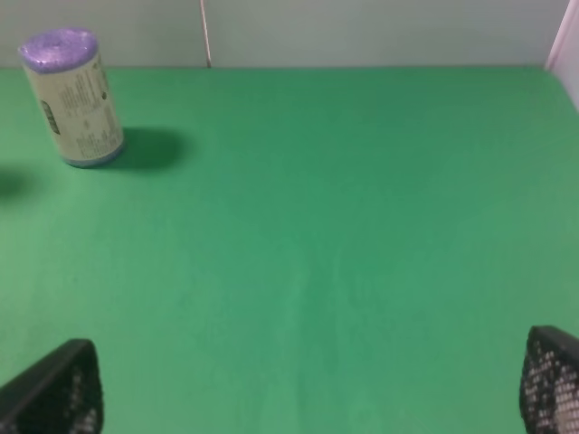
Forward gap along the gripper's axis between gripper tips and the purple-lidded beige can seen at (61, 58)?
Approx. 13.9 in.
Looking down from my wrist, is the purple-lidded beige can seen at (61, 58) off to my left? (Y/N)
Y.
